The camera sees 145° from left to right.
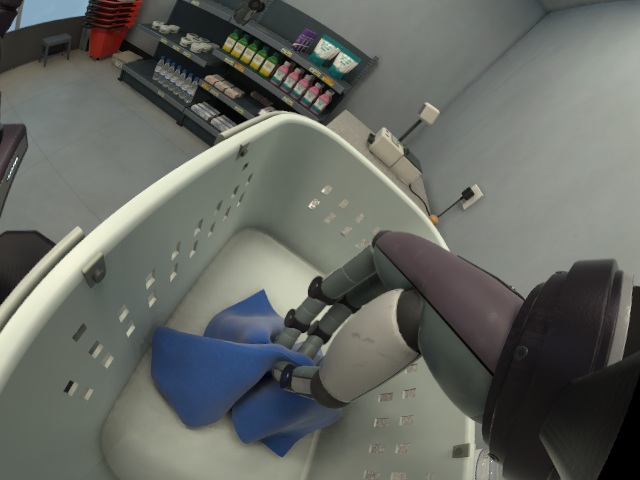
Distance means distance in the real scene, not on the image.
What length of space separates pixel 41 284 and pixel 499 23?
2255 millimetres

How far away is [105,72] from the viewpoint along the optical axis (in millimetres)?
1372

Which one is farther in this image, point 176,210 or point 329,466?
point 329,466

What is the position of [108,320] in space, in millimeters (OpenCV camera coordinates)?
(-98, 37, 85)

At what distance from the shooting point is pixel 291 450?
0.189 m

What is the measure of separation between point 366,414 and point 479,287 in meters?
0.202

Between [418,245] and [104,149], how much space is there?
1814 mm

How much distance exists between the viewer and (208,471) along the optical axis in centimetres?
13.6

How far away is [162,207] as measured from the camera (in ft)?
0.307

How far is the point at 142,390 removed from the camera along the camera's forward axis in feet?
0.487

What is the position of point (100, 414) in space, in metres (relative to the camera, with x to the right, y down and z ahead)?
(-0.155, 0.124, 0.099)

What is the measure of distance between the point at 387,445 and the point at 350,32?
6.711 feet

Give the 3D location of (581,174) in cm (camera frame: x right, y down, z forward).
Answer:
(63.1, -15.8, 36.1)

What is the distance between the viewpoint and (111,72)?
1.421 metres

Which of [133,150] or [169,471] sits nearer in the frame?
[169,471]

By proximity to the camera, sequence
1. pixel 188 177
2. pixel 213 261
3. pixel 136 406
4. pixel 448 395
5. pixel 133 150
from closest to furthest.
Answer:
pixel 448 395 < pixel 188 177 < pixel 136 406 < pixel 213 261 < pixel 133 150

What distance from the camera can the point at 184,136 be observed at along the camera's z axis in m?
1.615

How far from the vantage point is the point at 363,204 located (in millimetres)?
286

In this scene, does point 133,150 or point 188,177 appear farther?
point 133,150

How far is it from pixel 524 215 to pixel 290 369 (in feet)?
2.173

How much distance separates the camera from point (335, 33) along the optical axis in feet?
4.393

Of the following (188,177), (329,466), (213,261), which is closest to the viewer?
(188,177)

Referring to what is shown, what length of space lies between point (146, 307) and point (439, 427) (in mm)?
222
